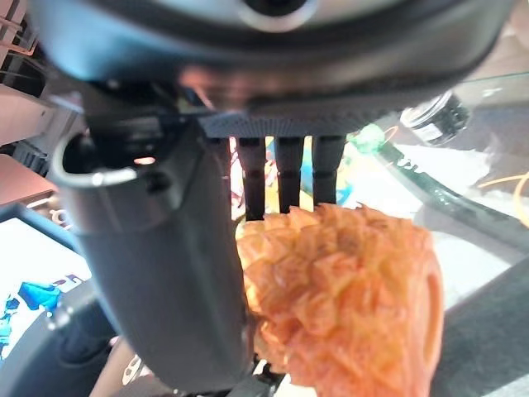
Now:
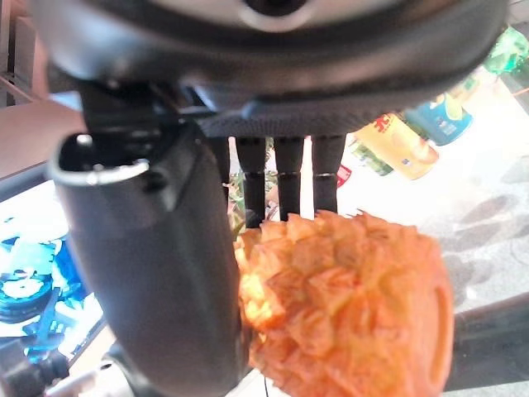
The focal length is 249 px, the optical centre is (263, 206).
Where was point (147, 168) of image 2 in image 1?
moved
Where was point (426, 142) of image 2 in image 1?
hidden
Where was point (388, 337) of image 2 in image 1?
moved
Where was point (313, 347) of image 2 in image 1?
moved
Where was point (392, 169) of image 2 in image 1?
hidden
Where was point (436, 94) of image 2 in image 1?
on the gripper
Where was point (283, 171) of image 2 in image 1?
on the gripper
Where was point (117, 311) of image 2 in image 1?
moved
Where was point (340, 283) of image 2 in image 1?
moved
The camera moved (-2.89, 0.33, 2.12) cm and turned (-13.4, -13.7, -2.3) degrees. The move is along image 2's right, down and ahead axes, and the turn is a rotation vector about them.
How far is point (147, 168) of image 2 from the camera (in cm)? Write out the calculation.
Match in image 1: it moved, so can't triangulate
Depth by eye ≈ 5.0 cm
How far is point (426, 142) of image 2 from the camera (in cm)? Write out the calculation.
Match in image 1: hidden, so can't triangulate
Depth by eye ≈ 41.5 cm
